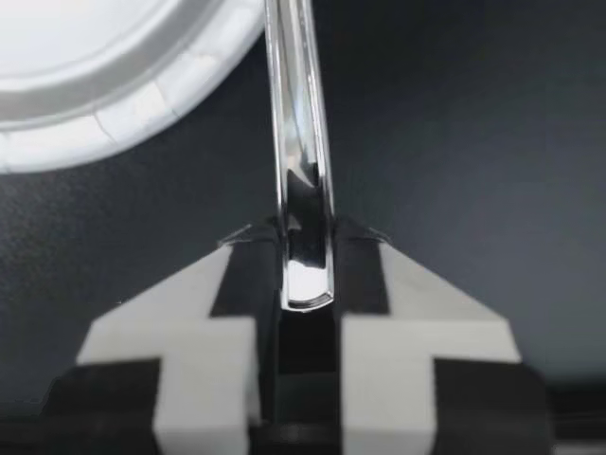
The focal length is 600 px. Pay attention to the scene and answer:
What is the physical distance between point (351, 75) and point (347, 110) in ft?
0.042

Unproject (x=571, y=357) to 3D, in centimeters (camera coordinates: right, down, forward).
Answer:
(12.0, 5.4, 26.5)

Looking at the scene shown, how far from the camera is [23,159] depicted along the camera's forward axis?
231 mm

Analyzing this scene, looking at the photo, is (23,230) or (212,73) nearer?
(212,73)

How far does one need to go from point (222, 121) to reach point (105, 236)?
0.071m

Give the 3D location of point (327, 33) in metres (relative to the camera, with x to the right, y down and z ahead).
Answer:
(0.010, -0.071, 0.212)

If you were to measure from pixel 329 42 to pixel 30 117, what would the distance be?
11.6 cm

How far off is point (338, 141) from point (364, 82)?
2.4cm

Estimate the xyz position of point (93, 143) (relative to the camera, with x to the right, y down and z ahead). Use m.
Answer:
(-0.078, -0.035, 0.227)

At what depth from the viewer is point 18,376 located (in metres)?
0.285

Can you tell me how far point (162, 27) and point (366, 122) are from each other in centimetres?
8.1

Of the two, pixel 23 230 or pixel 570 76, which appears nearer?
pixel 570 76

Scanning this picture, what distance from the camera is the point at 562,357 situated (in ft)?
0.870

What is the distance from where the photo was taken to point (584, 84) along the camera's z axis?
215 mm

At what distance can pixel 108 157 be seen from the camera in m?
0.236

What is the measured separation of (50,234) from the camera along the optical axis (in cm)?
25.1

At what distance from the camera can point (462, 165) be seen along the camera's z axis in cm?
23.0

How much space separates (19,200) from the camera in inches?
9.68

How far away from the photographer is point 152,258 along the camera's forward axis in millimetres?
253
